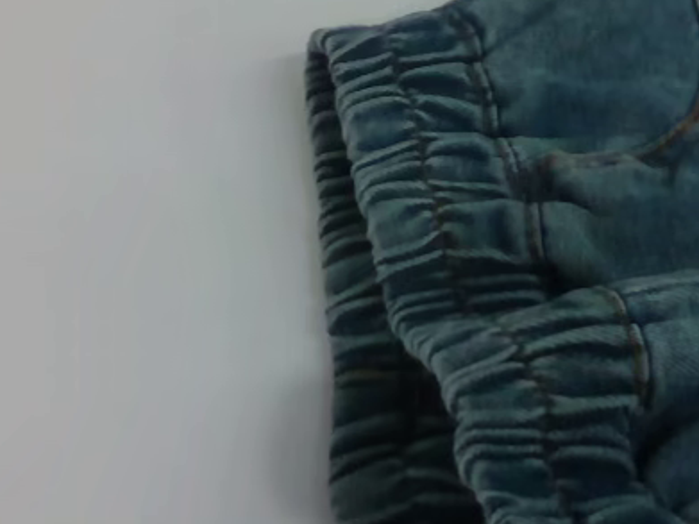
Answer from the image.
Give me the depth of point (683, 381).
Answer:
Approximately 0.266 meters.
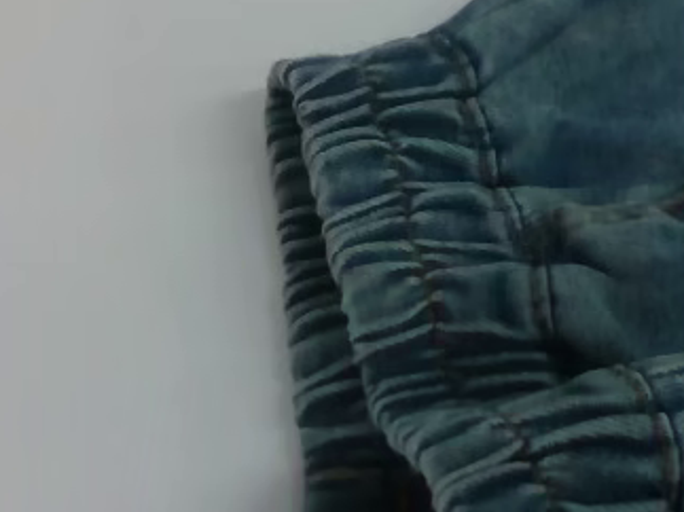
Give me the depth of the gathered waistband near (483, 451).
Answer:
Approximately 0.257 meters.
